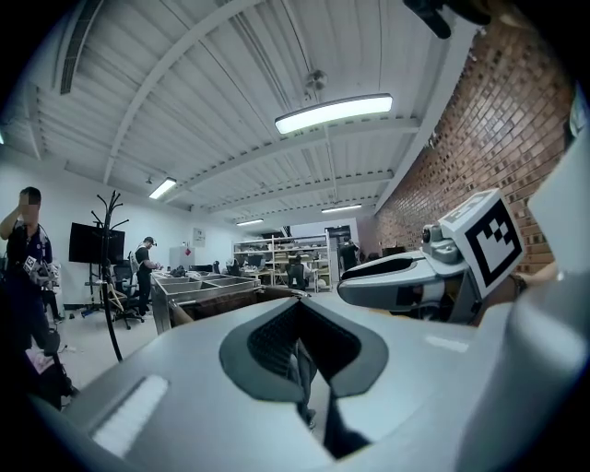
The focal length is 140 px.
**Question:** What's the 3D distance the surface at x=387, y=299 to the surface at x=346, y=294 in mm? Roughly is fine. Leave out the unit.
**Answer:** 37

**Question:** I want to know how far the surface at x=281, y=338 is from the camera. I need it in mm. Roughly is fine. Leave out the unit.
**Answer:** 79

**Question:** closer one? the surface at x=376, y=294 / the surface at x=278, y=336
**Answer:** surface at x=278, y=336

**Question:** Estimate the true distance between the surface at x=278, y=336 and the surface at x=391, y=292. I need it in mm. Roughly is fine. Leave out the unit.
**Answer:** 92

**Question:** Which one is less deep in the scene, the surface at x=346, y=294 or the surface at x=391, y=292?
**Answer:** surface at x=391, y=292

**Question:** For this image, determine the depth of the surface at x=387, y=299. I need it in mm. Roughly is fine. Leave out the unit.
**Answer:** 96

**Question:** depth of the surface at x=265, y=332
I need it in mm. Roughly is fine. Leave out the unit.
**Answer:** 66

